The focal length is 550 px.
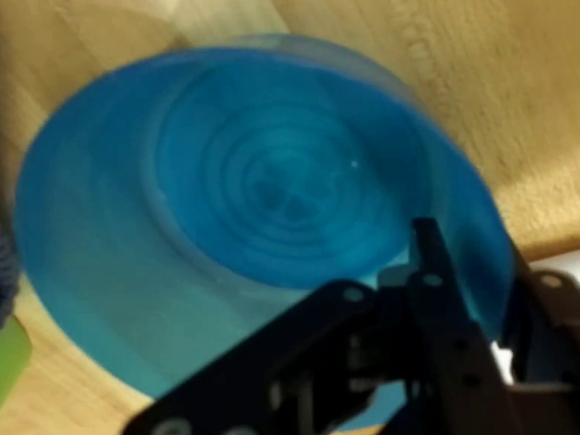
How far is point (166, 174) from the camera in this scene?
17.4 centimetres

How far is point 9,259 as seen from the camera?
20.2cm

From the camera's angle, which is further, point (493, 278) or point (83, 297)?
point (83, 297)

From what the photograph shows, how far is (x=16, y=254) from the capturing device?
0.208m

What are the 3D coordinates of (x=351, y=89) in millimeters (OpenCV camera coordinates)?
(17, -36, 151)

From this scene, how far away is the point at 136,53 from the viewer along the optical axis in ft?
0.533

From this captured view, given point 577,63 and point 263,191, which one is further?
point 263,191

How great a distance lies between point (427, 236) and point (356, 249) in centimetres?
3.6

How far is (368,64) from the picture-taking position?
0.477 ft

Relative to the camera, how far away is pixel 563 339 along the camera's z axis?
0.322 ft

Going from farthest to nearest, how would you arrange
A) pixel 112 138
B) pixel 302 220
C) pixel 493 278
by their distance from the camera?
pixel 302 220, pixel 112 138, pixel 493 278

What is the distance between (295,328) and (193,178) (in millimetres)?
81

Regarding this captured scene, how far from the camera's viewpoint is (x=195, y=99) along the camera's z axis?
0.159 meters

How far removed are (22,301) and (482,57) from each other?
19.4 cm

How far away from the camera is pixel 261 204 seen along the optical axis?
0.177 meters

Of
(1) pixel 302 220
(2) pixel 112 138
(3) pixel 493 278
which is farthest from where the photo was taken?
(1) pixel 302 220

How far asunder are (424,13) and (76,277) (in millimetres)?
119

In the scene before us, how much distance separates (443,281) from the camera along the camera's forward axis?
0.123 meters

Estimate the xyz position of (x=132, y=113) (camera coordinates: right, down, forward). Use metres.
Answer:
(-0.042, -0.028, 0.155)

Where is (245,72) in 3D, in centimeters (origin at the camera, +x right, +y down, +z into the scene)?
(-1.2, -4.0, 15.3)

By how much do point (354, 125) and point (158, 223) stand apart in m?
0.070

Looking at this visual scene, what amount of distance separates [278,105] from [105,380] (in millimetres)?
162

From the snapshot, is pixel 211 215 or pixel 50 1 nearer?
pixel 50 1
